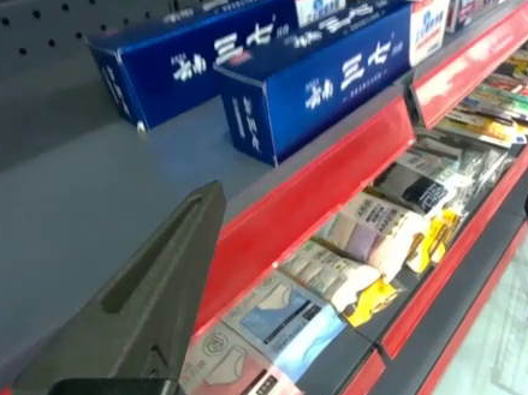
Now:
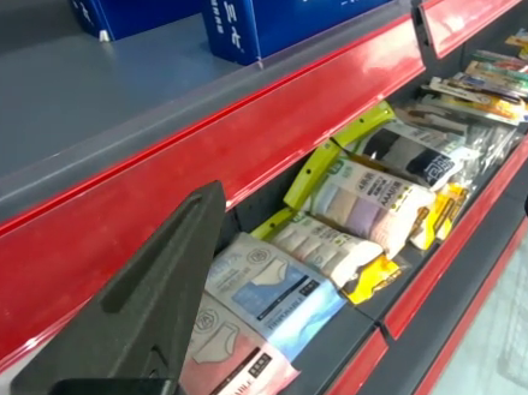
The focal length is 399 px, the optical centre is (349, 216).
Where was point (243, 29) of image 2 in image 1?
[262, 137]
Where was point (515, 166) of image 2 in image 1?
[507, 188]
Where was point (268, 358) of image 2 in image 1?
[274, 380]
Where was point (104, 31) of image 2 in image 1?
[140, 122]
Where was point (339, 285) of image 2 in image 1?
[340, 309]
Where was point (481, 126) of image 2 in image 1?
[474, 151]
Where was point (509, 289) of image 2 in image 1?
[503, 300]
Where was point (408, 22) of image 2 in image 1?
[400, 102]
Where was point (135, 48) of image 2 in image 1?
[167, 136]
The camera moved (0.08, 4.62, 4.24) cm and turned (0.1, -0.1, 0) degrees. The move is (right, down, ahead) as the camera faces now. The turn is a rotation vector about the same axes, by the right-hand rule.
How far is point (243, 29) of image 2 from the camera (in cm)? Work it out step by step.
In image 1: (262, 137)
Lens distortion: small
Without the rotation = (262, 137) rotated by (-0.1, 0.1, 0) degrees = (263, 138)
Disparity in y = 138 - 29 = 109 px
Pixels from centre = 138 - 216 = -78 px
Depth = (focal length * move down - pixels from centre * move ahead) / disparity = (399 * 4.62 - (-78) * 4.24) / 109 = (1843.38 - (-330.72)) / 109 = 2174.1 / 109 = 19.9 cm
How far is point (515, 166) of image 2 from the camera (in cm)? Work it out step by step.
In image 1: (507, 188)
Lens distortion: small
Without the rotation = (507, 188) rotated by (-0.1, 0.1, 0) degrees = (508, 189)
Disparity in y = 189 - 166 = 23 px
Pixels from centre = 189 - 216 = -27 px
Depth = (focal length * move down - pixels from centre * move ahead) / disparity = (399 * 4.62 - (-27) * 4.24) / 23 = (1843.38 - (-114.48)) / 23 = 1957.86 / 23 = 85.1 cm
